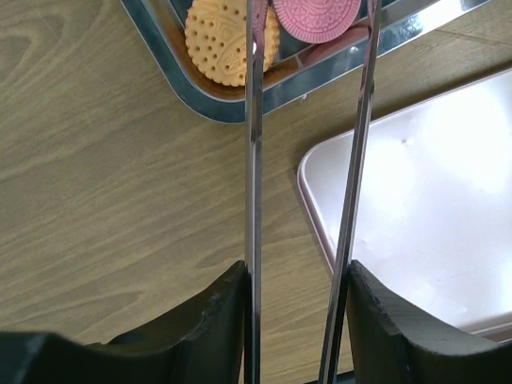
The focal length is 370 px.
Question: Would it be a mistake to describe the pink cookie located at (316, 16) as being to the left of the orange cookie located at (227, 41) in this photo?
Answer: Yes.

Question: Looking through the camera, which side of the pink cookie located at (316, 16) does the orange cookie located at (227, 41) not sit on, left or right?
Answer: Right.

